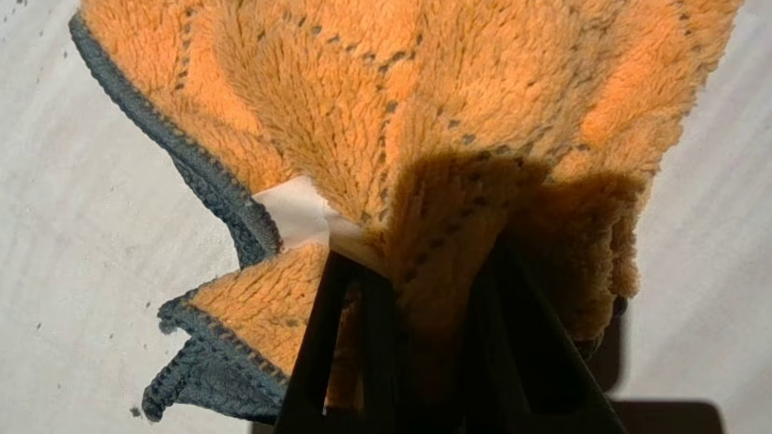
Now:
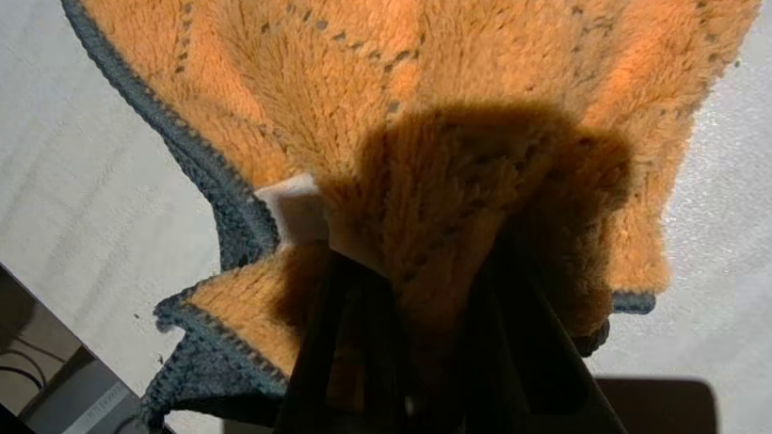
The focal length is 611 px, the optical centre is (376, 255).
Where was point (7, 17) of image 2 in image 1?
out of view
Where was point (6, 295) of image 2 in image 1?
out of view
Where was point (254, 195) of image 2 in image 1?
moved
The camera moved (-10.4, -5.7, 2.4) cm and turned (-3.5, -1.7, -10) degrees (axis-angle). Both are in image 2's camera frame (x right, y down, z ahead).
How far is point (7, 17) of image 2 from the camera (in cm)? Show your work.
Same point in image 1: out of view, so can't triangulate
Depth ≈ 14.5 cm
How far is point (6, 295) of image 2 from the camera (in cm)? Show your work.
Same point in image 1: out of view, so can't triangulate
Depth ≈ 103.3 cm
